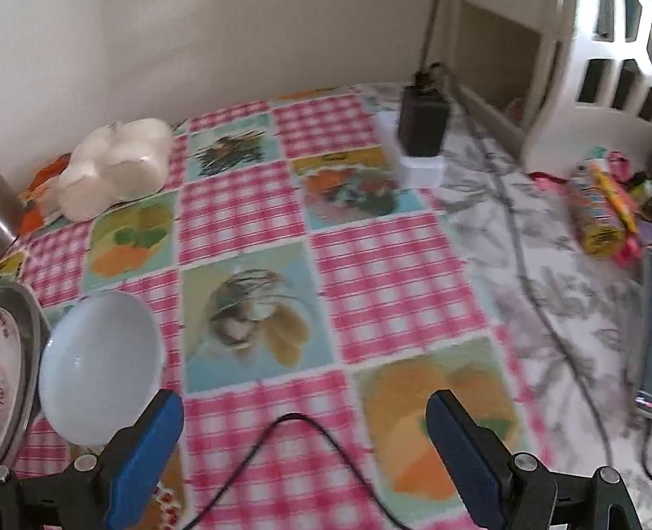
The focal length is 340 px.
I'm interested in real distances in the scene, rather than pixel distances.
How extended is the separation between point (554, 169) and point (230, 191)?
0.408m

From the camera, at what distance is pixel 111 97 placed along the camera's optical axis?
415mm

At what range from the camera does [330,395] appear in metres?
0.220

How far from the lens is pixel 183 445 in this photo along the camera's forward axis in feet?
0.651

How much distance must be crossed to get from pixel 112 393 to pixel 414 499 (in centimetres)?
22.6

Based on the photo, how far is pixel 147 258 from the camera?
11.77 inches

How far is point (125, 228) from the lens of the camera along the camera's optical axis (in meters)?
0.325

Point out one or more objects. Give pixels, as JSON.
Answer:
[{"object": "cable", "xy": [239, 469]}]

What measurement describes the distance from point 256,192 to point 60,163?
1.127 ft

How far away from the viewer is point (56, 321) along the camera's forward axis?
263mm

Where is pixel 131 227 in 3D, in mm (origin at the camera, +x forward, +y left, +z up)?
(325, 212, 47)

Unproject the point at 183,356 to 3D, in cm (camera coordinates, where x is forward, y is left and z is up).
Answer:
(24.0, 11.2, -7.0)

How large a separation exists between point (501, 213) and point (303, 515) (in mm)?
327

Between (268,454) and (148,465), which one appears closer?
(148,465)

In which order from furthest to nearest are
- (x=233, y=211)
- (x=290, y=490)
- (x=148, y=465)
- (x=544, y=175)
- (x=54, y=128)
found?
1. (x=54, y=128)
2. (x=544, y=175)
3. (x=233, y=211)
4. (x=290, y=490)
5. (x=148, y=465)

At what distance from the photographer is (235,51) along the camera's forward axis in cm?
43.5

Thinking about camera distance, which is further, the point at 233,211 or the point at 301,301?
the point at 233,211

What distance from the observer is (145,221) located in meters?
0.329
